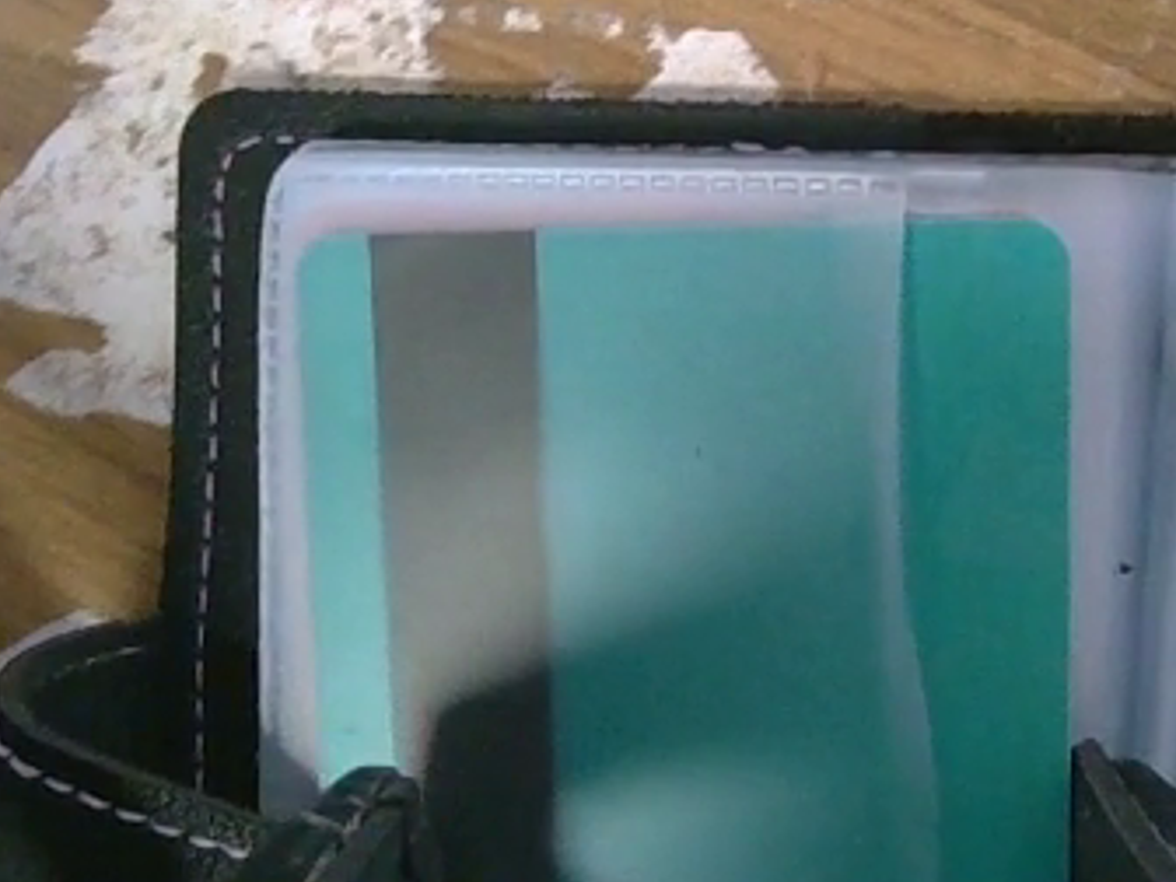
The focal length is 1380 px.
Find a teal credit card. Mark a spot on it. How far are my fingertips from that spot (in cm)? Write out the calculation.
Where the fingertips would meet: at (747, 843), depth: about 9.6 cm
Teal credit card: at (771, 603), depth: about 8.9 cm
Ahead = object depth - fingertip depth = 8.9 - 9.6 = -0.7 cm
Right of the fingertips: about 0.2 cm
Down from the fingertips: about -1.8 cm
Distance = sqrt(ahead^2 + right^2 + down^2) = sqrt((-0.7)^2 + 0.2^2 + (-1.8)^2) = 1.9 cm
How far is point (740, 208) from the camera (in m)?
0.089
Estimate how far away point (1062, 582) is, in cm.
8.7
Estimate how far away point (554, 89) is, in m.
0.105
